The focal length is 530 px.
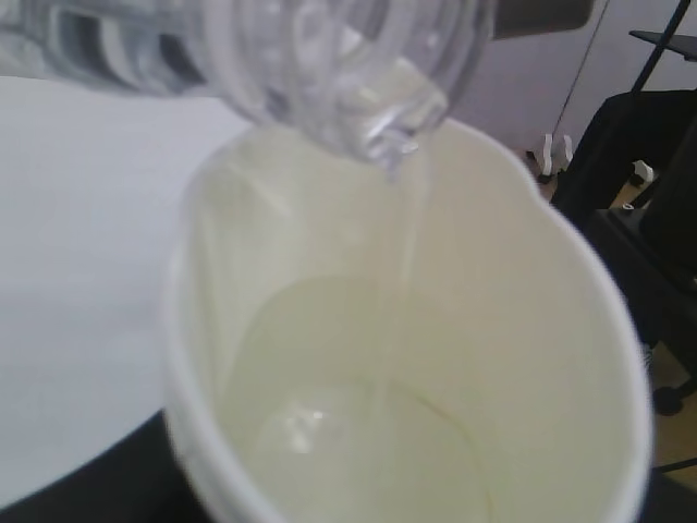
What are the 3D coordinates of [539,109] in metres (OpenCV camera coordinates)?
(0.719, -0.505, 2.027)

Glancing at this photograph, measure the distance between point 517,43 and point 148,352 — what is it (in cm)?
186.3

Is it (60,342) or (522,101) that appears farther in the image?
(522,101)

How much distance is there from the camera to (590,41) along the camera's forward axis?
1871 mm

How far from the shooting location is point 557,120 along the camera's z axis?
2.063 metres

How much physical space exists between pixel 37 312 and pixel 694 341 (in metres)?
0.311

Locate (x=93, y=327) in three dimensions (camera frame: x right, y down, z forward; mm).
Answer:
(-109, 36, 231)

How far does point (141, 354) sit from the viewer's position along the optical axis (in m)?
0.224

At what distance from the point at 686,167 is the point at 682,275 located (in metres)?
0.060

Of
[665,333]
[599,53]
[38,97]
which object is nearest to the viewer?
[665,333]

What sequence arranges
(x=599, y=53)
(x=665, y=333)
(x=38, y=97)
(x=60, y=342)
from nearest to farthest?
(x=60, y=342) → (x=665, y=333) → (x=38, y=97) → (x=599, y=53)

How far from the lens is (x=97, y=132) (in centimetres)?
35.5

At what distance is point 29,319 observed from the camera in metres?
0.226

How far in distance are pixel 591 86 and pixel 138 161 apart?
2019 millimetres

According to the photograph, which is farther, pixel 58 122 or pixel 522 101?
pixel 522 101

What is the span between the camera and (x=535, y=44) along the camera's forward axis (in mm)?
1833

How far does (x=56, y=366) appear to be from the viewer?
211 millimetres

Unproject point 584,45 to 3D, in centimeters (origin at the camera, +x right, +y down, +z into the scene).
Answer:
(81.5, -68.6, 186.9)

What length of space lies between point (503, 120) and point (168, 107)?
1.816 m

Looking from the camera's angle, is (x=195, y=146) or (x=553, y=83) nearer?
(x=195, y=146)

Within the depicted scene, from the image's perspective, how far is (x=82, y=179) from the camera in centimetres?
31.1

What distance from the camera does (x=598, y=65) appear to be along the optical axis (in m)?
1.936

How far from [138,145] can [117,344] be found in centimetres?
16.9
